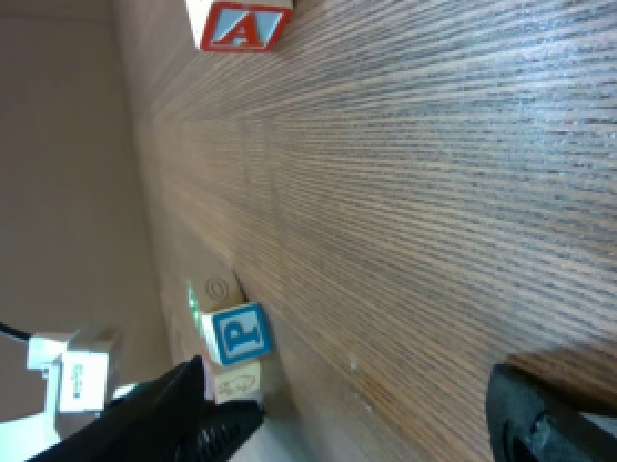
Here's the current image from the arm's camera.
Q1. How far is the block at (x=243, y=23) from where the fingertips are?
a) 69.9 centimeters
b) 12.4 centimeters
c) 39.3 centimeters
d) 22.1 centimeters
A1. b)

